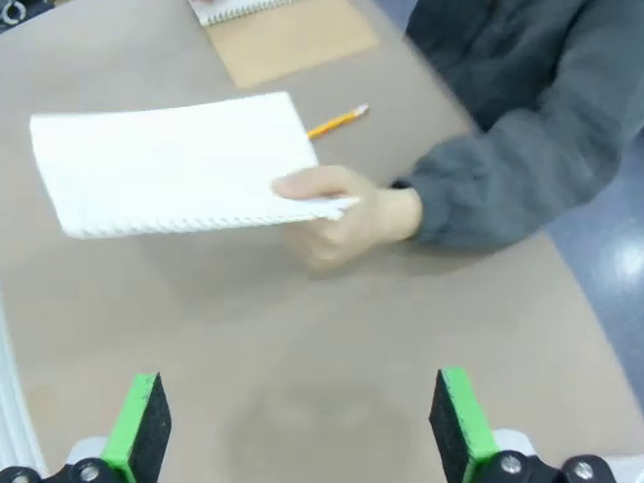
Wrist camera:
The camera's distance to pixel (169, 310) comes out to 446 mm.
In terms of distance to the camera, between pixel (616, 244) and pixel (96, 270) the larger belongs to pixel (616, 244).
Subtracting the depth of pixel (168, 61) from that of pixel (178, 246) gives -97 mm.
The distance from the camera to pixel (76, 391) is 410 mm.
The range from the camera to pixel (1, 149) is 513 mm.
